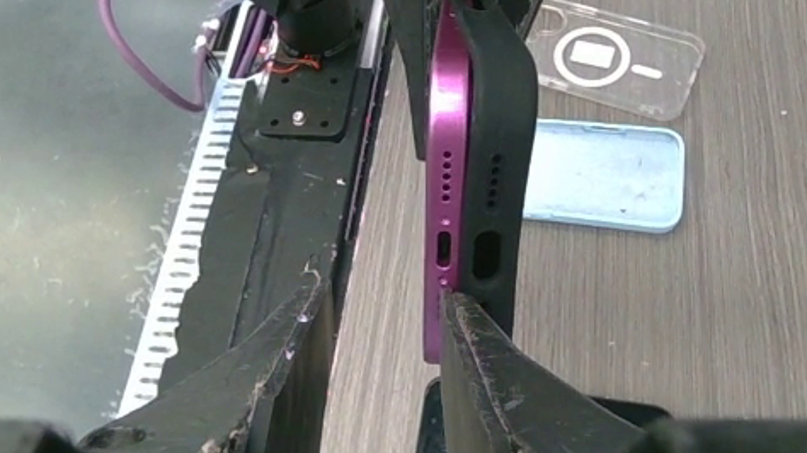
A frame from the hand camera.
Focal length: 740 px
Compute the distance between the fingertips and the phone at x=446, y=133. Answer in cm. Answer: 3.8 centimeters away.
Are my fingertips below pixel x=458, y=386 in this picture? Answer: No.
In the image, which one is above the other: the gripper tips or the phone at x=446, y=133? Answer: The phone at x=446, y=133 appears above the gripper tips in the image.
